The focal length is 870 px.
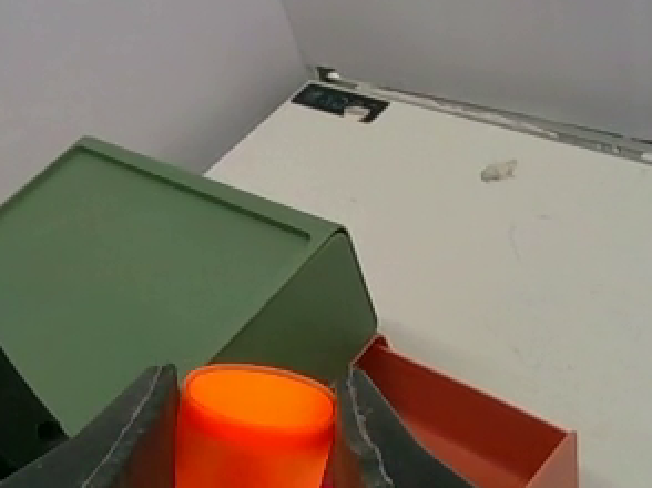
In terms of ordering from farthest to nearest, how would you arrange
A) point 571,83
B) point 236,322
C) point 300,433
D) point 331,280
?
1. point 571,83
2. point 331,280
3. point 236,322
4. point 300,433

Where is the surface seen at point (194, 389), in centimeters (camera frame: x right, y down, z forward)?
(-2.1, 2.3, 13.7)

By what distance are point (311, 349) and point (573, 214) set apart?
34.1cm

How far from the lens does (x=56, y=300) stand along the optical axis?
40.5 centimetres

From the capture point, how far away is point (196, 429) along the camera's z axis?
132mm

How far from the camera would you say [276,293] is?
0.363 meters

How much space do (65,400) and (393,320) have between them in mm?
322

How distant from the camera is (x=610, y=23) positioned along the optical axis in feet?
2.208

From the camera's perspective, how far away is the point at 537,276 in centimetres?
62.8

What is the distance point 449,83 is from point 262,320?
20.60 inches

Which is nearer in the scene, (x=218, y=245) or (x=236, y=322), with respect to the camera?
(x=236, y=322)

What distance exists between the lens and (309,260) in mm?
372

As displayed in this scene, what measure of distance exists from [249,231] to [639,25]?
403 mm

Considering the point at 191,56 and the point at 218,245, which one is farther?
the point at 191,56

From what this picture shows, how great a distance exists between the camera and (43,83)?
0.746m

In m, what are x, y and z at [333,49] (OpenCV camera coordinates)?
(0.007, -0.199, 0.908)

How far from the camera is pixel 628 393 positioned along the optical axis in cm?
53.6

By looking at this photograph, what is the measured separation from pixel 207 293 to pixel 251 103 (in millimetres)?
568

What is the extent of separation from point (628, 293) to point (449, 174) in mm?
200

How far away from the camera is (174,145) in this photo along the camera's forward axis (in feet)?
2.835

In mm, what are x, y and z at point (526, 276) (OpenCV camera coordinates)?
(144, 24, 631)

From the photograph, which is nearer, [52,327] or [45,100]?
[52,327]

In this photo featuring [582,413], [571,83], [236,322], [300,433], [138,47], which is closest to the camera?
[300,433]
